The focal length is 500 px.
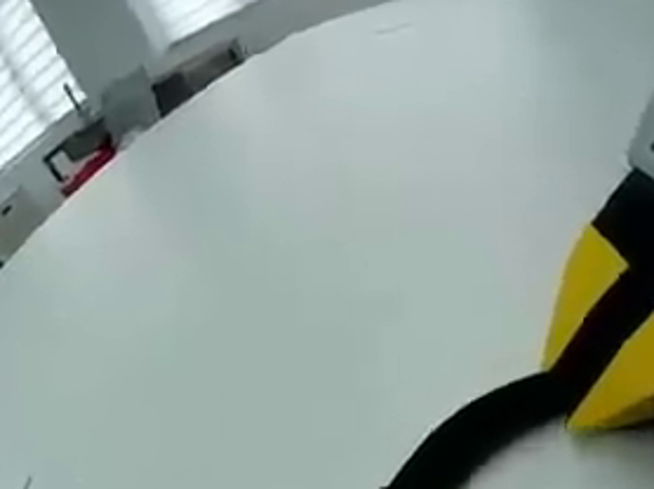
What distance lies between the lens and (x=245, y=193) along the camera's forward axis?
400mm

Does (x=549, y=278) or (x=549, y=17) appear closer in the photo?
(x=549, y=278)

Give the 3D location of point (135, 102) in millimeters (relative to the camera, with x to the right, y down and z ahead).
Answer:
(-816, -652, 1996)

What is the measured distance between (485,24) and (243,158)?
431 millimetres

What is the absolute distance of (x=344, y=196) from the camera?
31.9 cm

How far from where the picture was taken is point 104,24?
2440 mm

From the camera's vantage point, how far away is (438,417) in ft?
0.504

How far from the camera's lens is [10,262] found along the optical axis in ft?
2.417

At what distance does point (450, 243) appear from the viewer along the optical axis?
23.3 centimetres

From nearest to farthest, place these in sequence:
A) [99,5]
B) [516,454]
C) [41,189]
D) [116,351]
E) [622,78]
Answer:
[516,454] < [116,351] < [622,78] < [99,5] < [41,189]

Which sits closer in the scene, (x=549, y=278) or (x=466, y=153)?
(x=549, y=278)

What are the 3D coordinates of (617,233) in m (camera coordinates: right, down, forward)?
(0.079, -0.007, 0.123)

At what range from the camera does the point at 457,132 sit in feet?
1.120

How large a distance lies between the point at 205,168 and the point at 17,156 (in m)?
3.805

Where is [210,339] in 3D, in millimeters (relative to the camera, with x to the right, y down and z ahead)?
(-60, 46, 249)

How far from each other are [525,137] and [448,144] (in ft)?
0.174

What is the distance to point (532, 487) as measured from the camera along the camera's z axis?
11.9 cm

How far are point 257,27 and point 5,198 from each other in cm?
183.7

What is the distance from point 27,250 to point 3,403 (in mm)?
484

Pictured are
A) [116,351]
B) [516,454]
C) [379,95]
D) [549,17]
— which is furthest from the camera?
[549,17]

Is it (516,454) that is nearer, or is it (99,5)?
(516,454)

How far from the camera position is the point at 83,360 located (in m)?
0.301

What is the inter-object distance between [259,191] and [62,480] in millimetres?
252
